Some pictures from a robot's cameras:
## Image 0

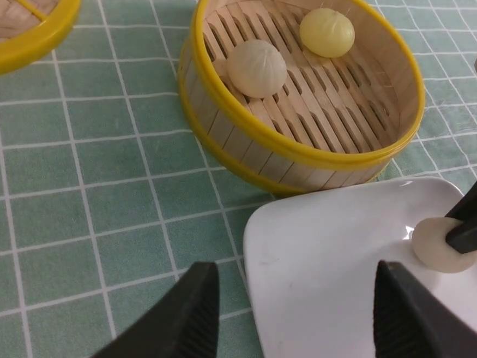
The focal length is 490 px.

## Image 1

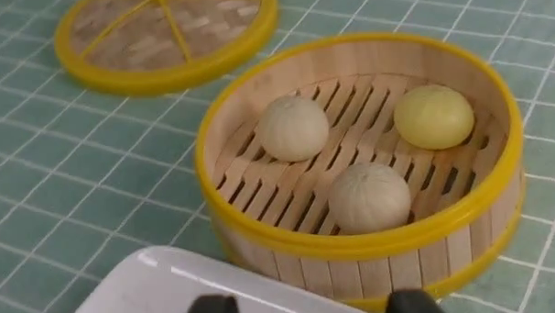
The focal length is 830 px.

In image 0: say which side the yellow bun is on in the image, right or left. Right.
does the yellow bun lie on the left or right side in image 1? Right.
